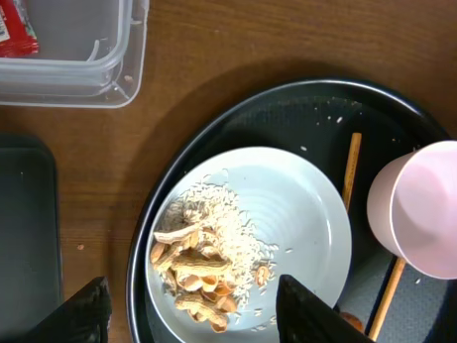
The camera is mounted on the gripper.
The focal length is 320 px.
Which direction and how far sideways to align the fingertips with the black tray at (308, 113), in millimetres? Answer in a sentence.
Taken left-right from the claw, the black tray at (308, 113) is located 104 millimetres right.
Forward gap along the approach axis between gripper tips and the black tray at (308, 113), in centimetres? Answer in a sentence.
Counting only the direction the gripper points, the black tray at (308, 113) is ahead of the jaw tips by 22.2 centimetres.
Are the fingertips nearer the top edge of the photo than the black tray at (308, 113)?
No.
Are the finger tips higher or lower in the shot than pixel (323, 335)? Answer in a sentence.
In the shot, the finger tips appear higher than pixel (323, 335).
